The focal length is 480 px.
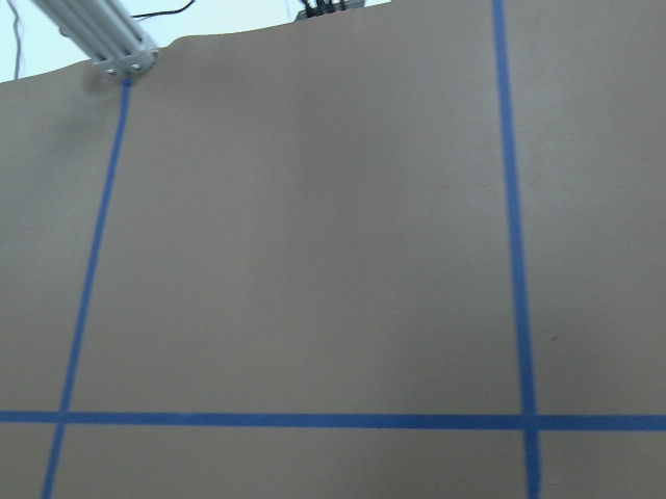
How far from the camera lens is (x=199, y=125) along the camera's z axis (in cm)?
48.2

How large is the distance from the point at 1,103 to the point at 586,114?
0.615 m

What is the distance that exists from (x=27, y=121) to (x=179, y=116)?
188 millimetres

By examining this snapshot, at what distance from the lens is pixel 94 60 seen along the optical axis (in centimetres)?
51.3

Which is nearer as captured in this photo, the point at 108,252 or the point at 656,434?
the point at 656,434

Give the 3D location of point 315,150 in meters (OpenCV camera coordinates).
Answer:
(-0.016, -0.091, 0.445)

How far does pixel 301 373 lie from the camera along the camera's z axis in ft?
1.248

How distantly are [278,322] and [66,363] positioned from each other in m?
0.198

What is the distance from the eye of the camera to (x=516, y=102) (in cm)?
41.9

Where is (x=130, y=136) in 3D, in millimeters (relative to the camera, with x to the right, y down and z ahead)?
(-209, -115, 495)

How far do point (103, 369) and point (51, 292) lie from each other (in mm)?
99

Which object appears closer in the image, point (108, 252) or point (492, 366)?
point (492, 366)

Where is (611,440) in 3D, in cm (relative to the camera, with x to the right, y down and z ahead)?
(18.8, 13.0, 32.3)

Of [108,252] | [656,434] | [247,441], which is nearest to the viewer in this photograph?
[656,434]

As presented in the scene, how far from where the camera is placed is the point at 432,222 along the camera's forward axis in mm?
399

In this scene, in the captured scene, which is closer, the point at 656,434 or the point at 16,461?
the point at 656,434

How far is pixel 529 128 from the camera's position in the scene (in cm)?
40.9

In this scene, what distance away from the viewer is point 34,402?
16.49 inches

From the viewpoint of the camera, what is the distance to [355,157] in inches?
17.08

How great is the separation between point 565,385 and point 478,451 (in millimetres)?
78

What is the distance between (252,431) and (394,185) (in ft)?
0.766

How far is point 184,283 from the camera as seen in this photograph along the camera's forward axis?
0.428 m

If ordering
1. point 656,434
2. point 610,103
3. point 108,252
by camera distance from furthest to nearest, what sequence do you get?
point 108,252, point 610,103, point 656,434
